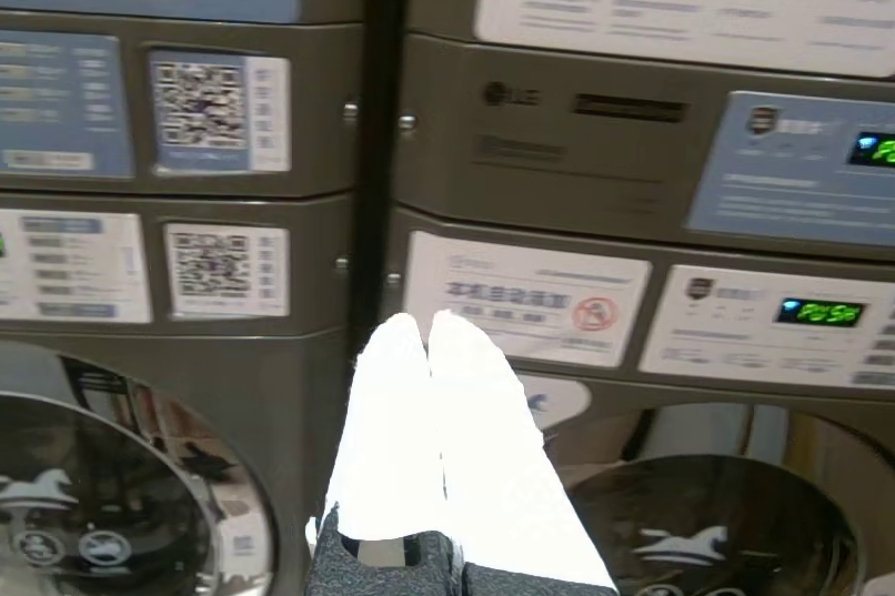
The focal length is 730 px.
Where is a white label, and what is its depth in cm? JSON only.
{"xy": [750, 326], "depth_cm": 60.0}
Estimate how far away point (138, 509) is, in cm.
79.8
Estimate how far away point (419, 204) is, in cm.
58.1
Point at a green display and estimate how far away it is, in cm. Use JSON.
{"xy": [814, 313], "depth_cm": 59.1}
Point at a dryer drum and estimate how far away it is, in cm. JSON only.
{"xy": [34, 524], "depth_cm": 81.2}
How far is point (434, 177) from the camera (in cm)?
56.1
